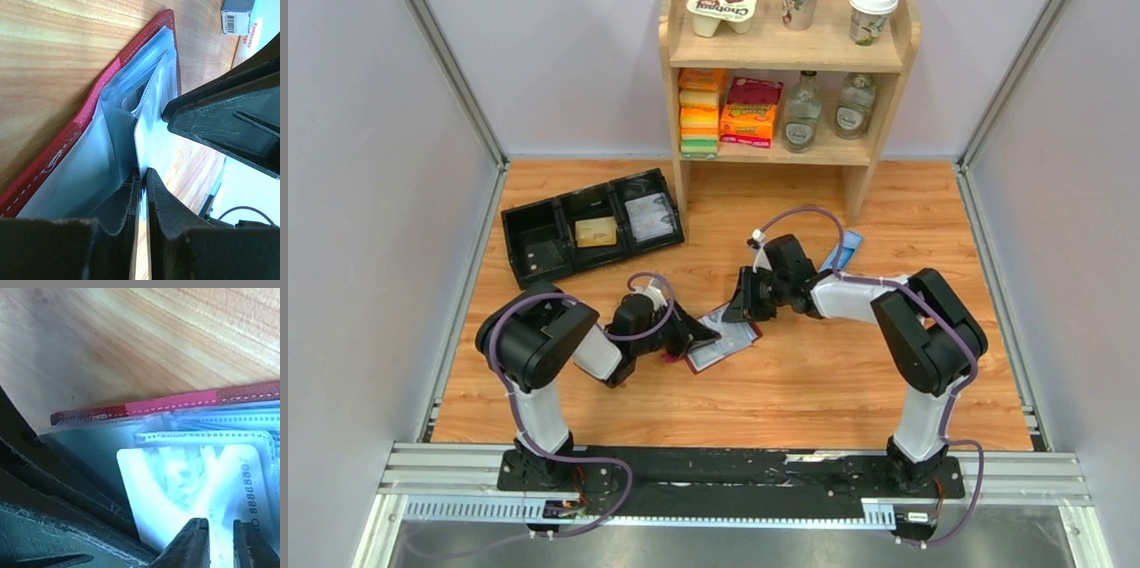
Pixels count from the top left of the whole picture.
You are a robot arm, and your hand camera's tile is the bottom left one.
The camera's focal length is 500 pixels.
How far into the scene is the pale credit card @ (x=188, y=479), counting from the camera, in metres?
0.16 metres
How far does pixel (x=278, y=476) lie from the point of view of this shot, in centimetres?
13 centimetres
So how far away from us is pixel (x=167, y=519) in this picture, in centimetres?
17 centimetres
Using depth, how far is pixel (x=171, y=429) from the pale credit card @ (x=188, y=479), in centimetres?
2 centimetres
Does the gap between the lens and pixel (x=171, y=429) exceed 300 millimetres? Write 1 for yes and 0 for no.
0
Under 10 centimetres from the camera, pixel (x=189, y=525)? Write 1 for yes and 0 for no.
0
